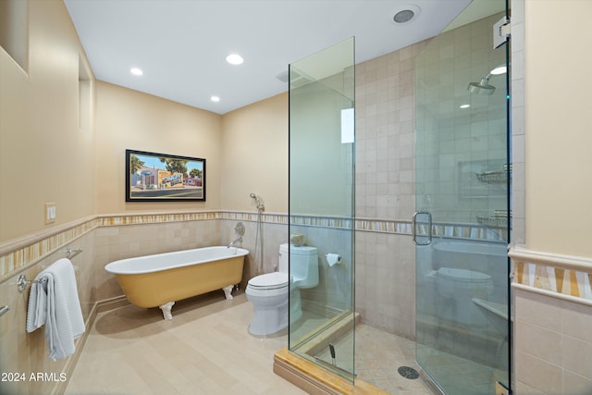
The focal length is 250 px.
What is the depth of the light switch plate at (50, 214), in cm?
151.5
